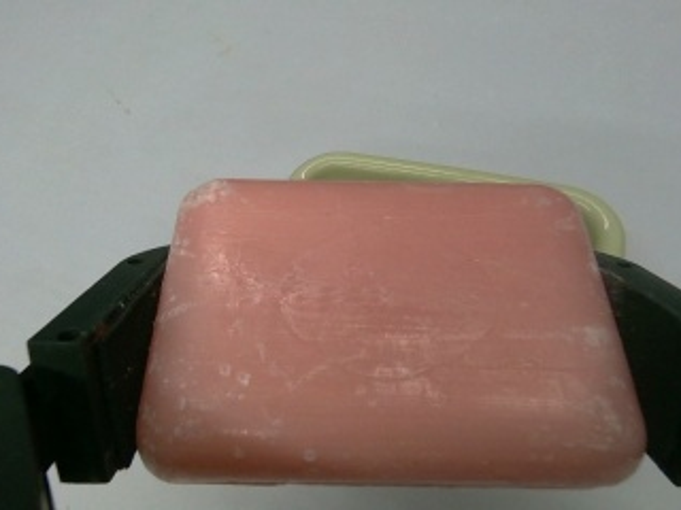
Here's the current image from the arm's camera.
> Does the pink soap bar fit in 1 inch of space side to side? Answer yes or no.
No.
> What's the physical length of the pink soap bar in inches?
My estimate is 2.8 inches.
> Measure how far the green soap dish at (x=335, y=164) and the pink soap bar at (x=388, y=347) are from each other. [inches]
Just about 5.1 inches.
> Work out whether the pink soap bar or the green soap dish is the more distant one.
The green soap dish sits farther back.
